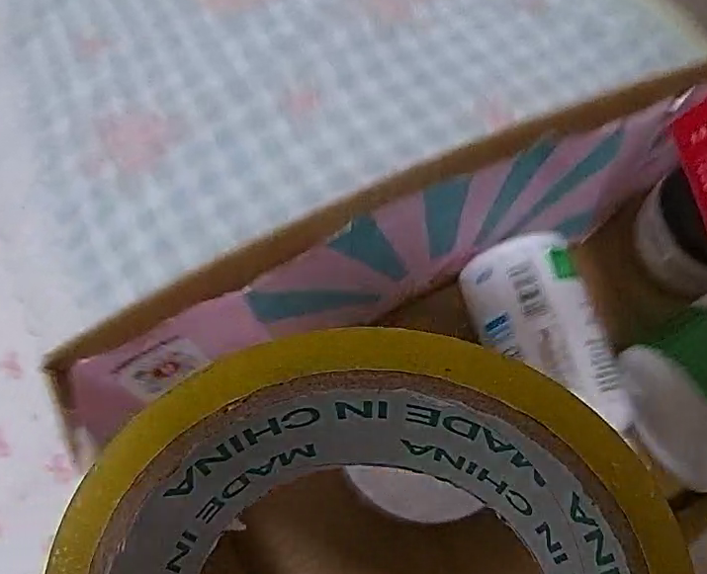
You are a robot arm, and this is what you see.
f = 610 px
(1) what is distance of the spot at <556, 266> to the camera
Solution: Approx. 22.6 cm.
(2) Work out how far the spot at <441, 298> is from the camera's viewpoint.
Solution: Approx. 25.8 cm.
(3) Distance of the spot at <331, 102> from the lens?
Solution: Approx. 30.7 cm.
(4) Where along the depth axis is the spot at <333, 5>, counting from the camera?
Solution: Approx. 33.5 cm.
(5) What is the depth value of the spot at <246, 84>?
Solution: Approx. 31.3 cm.
